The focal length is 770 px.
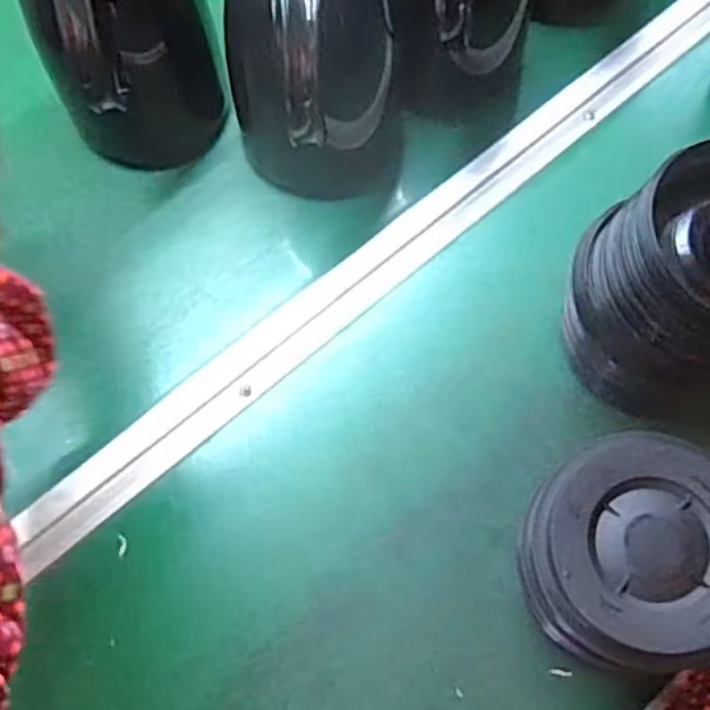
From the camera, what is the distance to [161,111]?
60.5 centimetres

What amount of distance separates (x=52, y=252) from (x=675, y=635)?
50.3 centimetres

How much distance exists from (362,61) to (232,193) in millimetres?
157

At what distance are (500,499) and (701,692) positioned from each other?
16.6 cm

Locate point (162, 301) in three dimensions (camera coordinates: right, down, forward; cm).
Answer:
(-14.6, -3.9, 60.0)

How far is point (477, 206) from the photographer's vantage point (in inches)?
24.18

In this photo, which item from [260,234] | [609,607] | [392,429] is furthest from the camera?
[260,234]

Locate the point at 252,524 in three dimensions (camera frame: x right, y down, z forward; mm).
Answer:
(-68, 116, 524)

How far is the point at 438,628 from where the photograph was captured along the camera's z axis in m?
0.498

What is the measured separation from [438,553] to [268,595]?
0.116 metres

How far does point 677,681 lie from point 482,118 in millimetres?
457

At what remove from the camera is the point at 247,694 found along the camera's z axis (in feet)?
1.588

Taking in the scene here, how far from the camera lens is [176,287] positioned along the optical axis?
1.976ft

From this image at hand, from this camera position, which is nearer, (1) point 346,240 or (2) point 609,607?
(2) point 609,607

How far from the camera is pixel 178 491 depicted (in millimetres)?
536

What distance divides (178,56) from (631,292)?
37.6cm

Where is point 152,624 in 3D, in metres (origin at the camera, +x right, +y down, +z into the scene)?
(-0.131, 0.177, 0.503)

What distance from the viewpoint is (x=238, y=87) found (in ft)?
1.858

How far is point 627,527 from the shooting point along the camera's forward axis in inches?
15.69

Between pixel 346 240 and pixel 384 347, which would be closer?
pixel 384 347

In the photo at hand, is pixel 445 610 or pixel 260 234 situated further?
pixel 260 234

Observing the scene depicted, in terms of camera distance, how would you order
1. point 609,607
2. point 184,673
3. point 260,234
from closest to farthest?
point 609,607
point 184,673
point 260,234

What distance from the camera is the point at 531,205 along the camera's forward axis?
61.6 cm
